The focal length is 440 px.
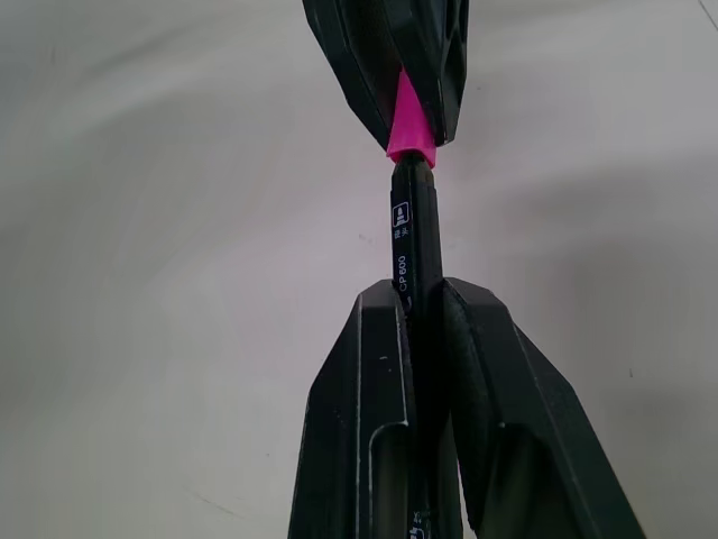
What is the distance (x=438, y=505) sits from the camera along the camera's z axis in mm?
73

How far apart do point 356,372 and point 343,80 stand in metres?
0.077

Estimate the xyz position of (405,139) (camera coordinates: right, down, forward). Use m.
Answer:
(0.013, -0.031, 0.108)

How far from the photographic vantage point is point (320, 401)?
6.4cm

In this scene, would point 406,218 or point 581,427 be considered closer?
point 581,427

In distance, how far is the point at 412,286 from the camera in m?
0.093

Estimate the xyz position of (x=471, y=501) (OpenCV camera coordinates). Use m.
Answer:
(0.018, 0.036, 0.068)

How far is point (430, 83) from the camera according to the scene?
4.09 inches

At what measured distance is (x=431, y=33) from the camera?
0.099 metres

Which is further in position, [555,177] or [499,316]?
[555,177]

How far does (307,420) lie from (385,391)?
0.46 inches

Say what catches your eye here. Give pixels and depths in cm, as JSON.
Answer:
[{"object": "marker", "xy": [412, 240], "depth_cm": 9.8}]

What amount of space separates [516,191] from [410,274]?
11.3 centimetres

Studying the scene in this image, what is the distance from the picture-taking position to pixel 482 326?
70 mm

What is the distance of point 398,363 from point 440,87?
70mm

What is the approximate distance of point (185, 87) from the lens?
238 millimetres

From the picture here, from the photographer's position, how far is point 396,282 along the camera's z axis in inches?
3.80

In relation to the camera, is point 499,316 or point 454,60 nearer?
point 499,316
